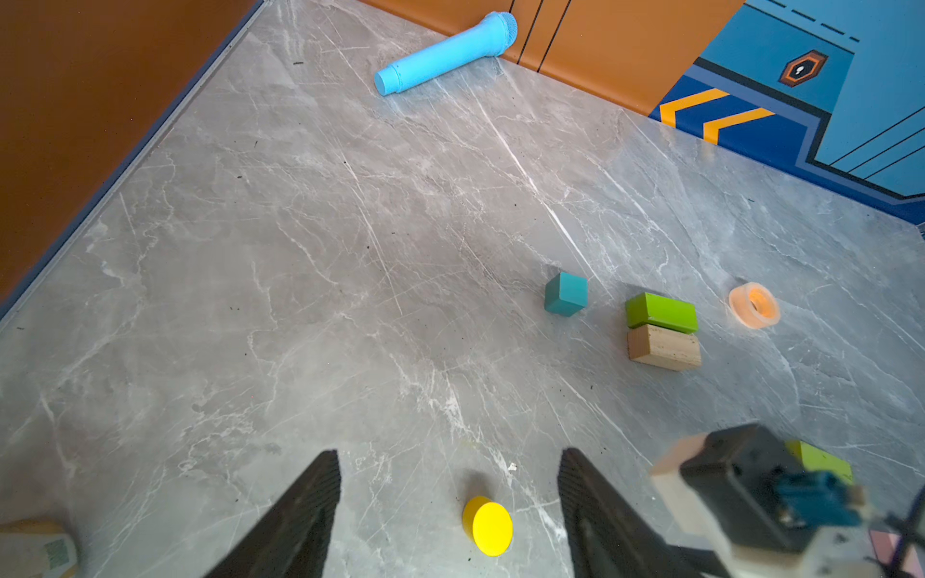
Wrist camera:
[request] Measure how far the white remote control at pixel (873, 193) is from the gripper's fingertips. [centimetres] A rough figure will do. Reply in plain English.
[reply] I don't see a white remote control.
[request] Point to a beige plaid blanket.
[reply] This photo doesn't show any beige plaid blanket.
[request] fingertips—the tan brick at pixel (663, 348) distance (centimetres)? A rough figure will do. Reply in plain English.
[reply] Approximately 31 centimeters.
